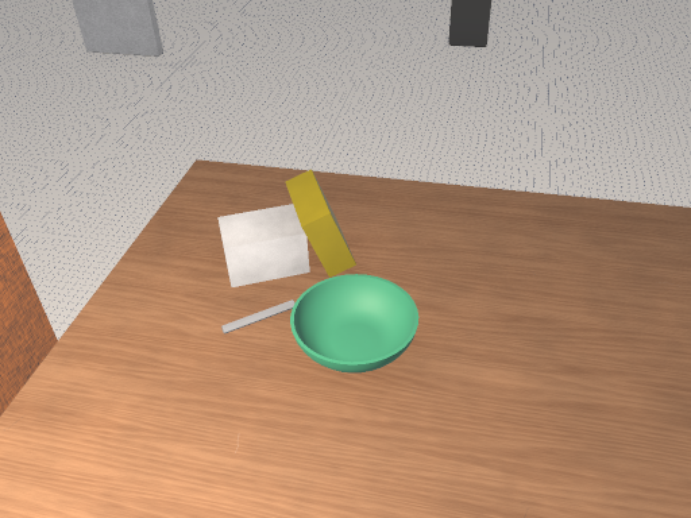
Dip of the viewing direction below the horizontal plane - 40 deg
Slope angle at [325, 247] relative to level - 90 deg
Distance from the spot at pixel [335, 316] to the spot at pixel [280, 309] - 5.2cm
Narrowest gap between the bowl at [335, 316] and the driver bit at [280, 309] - 2.7cm
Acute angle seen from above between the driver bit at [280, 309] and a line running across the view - 28 deg
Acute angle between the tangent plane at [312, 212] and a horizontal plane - 19 deg
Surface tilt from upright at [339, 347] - 90 deg
